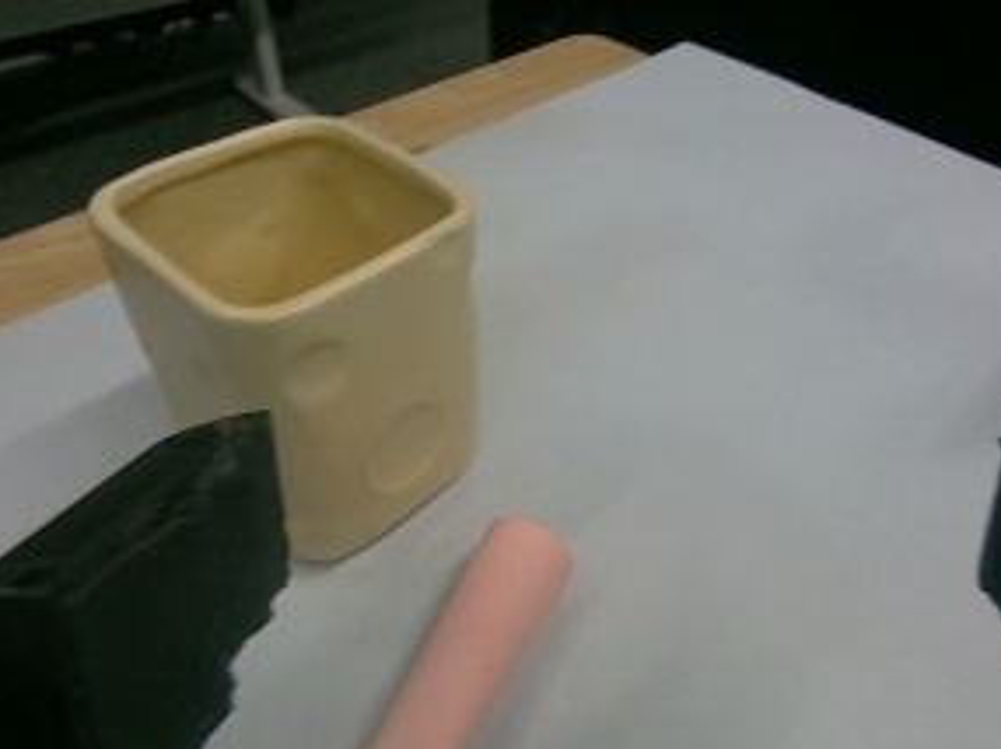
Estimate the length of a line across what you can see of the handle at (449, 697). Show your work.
Physical span ≈ 2.2 cm
Endpoints: (411, 674), (480, 716)
Apparent span = √((480 - 411)² + (716 - 674)²) = 81 px
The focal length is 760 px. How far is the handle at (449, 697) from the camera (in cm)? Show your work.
Distance from the camera = focal length × physical span / apparent span = 760 × 2.2 / 81 = 20.6 cm
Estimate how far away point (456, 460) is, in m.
0.27
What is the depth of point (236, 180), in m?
0.23
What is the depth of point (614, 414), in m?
0.31
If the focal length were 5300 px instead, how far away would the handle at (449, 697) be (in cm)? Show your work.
Distance from the camera = focal length × physical span / apparent span = 5300 × 2.2 / 81 = 144.0 cm
